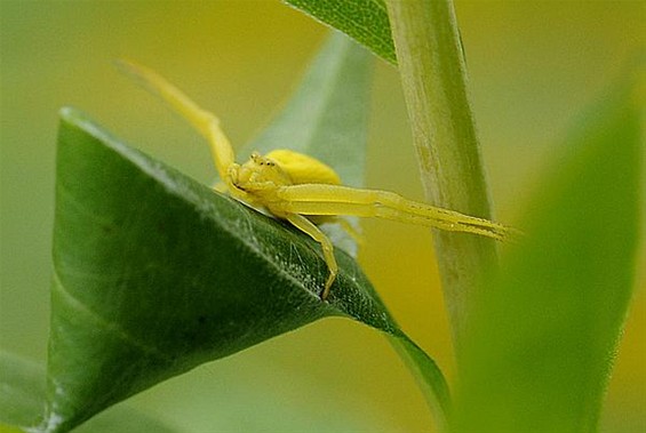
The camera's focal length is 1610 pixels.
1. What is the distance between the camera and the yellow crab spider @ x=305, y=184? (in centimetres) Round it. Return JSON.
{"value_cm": 9}
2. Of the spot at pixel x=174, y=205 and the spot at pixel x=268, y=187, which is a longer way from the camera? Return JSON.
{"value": "spot at pixel x=268, y=187"}
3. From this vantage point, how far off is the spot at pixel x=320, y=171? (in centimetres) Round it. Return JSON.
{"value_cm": 9}
